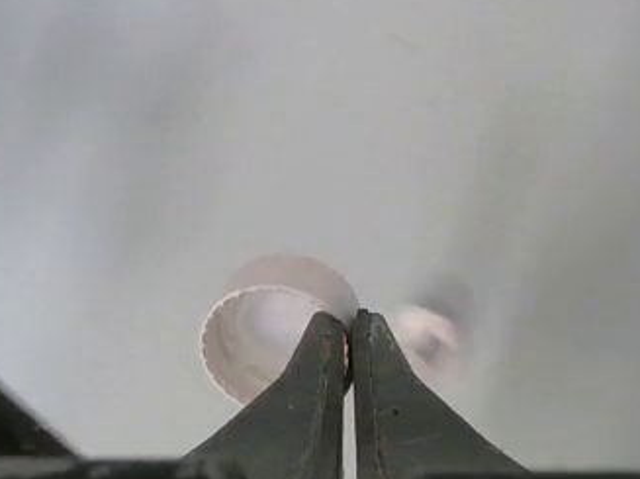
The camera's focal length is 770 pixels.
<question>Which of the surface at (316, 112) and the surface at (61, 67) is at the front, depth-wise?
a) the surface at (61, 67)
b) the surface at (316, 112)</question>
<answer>b)</answer>
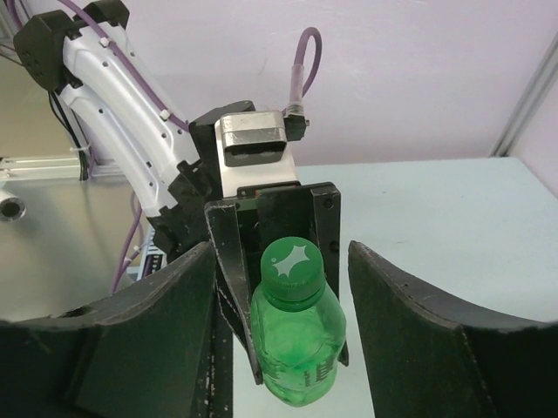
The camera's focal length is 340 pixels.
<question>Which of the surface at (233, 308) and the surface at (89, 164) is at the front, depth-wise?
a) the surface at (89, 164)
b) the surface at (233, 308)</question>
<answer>b)</answer>
